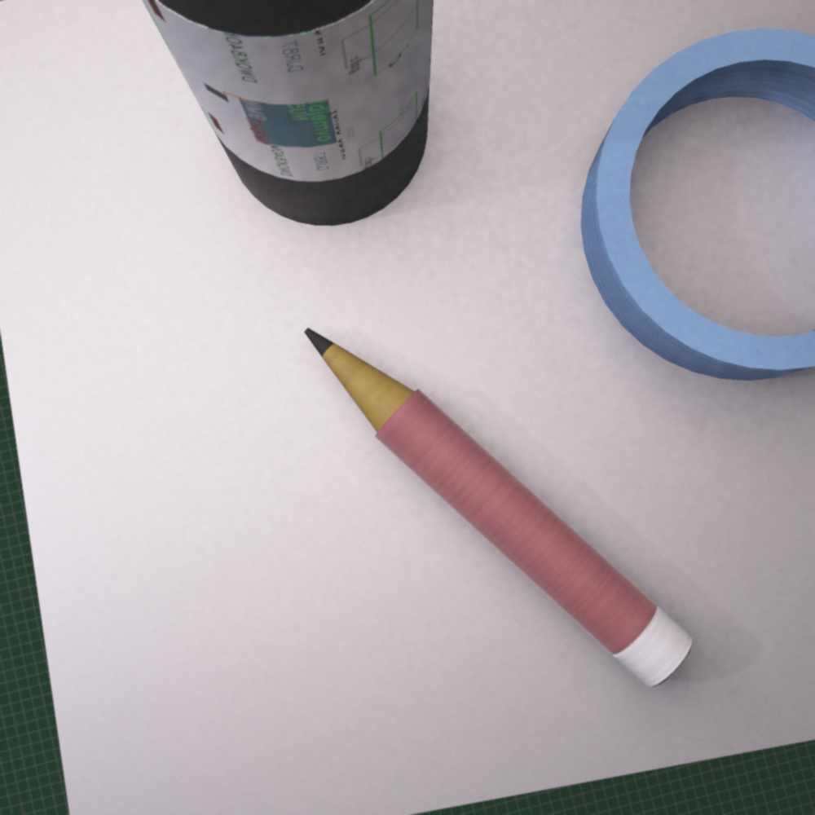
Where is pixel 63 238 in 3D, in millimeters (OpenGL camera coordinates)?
(-101, 50, -277)

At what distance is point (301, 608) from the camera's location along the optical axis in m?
0.27

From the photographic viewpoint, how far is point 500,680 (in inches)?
10.43

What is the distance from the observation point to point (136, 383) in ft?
0.90

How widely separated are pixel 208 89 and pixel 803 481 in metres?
0.19

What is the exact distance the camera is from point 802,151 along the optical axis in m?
0.28

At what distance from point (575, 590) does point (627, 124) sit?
12.6cm

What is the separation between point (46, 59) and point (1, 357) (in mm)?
1390

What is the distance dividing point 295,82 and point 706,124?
14.9 centimetres

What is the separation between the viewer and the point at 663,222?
277 mm

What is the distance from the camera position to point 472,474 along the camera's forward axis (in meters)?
0.25

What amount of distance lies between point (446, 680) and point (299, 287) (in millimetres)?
120

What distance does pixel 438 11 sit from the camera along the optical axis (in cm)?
28.3

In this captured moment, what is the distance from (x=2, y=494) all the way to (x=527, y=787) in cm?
144.7

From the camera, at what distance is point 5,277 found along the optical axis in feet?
0.91

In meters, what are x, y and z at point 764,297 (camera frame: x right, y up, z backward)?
(0.104, 0.032, -0.275)

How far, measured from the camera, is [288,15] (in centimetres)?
15.6

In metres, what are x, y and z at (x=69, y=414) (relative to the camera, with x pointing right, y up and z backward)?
(-0.097, -0.002, -0.273)
